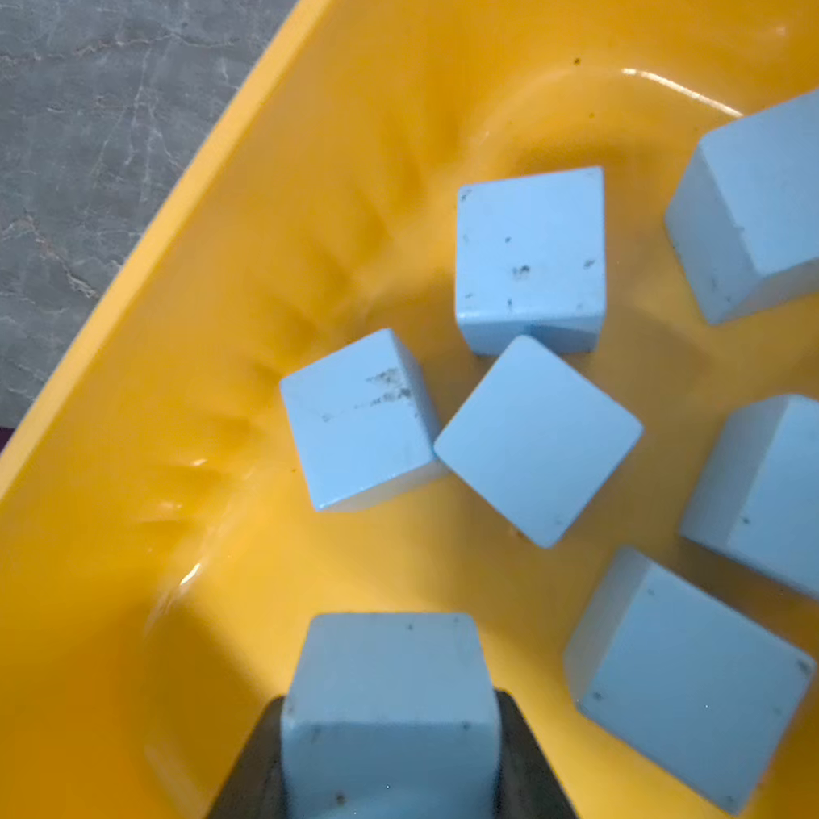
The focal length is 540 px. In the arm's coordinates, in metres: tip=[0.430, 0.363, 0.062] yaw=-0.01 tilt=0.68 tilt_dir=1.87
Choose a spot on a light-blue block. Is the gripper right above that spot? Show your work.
Light-blue block: at (802, 190)
Spot straight below the gripper: (388, 720)
Gap right in the image ~ 0.077 m
Gap up in the image ~ 0.089 m
Image right, in the arm's axes = (cos(yaw), sin(yaw)) = (cos(-0.01), sin(-0.01)) = (1.000, -0.010)
Image up, in the arm's axes = (-sin(yaw), cos(yaw)) = (0.010, 1.000)
Move = gap right * image right + gap up * image up = 0.077 * (1.000, -0.010) + 0.089 * (0.010, 1.000) = (0.078, 0.088) m
Target = tip + move = (0.430, 0.363) + (0.078, 0.088) = (0.508, 0.451) m
Length of the move = sqrt(0.078**2 + 0.088**2) = 0.118 m
Lined up (within 0.02 m)? 0.118 >= 0.02, so no
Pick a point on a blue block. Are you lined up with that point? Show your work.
Blue block: at (533, 221)
Spot straight below the gripper: (388, 720)
Gap right in the image ~ 0.028 m
Gap up in the image ~ 0.090 m
Image right, in the arm's axes = (cos(yaw), sin(yaw)) = (cos(-0.01), sin(-0.01)) = (1.000, -0.010)
Image up, in the arm's axes = (-sin(yaw), cos(yaw)) = (0.010, 1.000)
Move = gap right * image right + gap up * image up = 0.028 * (1.000, -0.010) + 0.090 * (0.010, 1.000) = (0.029, 0.090) m
Target = tip + move = (0.430, 0.363) + (0.029, 0.090) = (0.459, 0.453) m
Length of the move = sqrt(0.029**2 + 0.090**2) = 0.095 m
Lined up (within 0.02 m)? 0.095 >= 0.02, so no
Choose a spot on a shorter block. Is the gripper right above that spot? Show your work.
Shorter block: at (684, 679)
Spot straight below the gripper: (388, 720)
Gap right in the image ~ 0.051 m
Gap up in the image ~ 0.007 m
Image right, in the arm's axes = (cos(yaw), sin(yaw)) = (cos(-0.01), sin(-0.01)) = (1.000, -0.010)
Image up, in the arm's axes = (-sin(yaw), cos(yaw)) = (0.010, 1.000)
Move = gap right * image right + gap up * image up = 0.051 * (1.000, -0.010) + 0.007 * (0.010, 1.000) = (0.051, 0.006) m
Target = tip + move = (0.430, 0.363) + (0.051, 0.006) = (0.481, 0.369) m
Length of the move = sqrt(0.051**2 + 0.006**2) = 0.051 m
Lined up (within 0.02 m)? 0.051 >= 0.02, so no
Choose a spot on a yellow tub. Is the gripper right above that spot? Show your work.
Yellow tub: at (135, 570)
Spot straight below the gripper: (388, 720)
Gap right in the image ~ -0.076 m
Gap up in the image ~ 0.020 m
Image right, in the arm's axes = (cos(yaw), sin(yaw)) = (cos(-0.01), sin(-0.01)) = (1.000, -0.010)
Image up, in the arm's axes = (-sin(yaw), cos(yaw)) = (0.010, 1.000)
Move = gap right * image right + gap up * image up = -0.076 * (1.000, -0.010) + 0.020 * (0.010, 1.000) = (-0.076, 0.021) m
Target = tip + move = (0.430, 0.363) + (-0.076, 0.021) = (0.354, 0.384) m
Length of the move = sqrt((-0.076)**2 + 0.021**2) = 0.079 m
Lined up (within 0.02 m)? 0.079 >= 0.02, so no
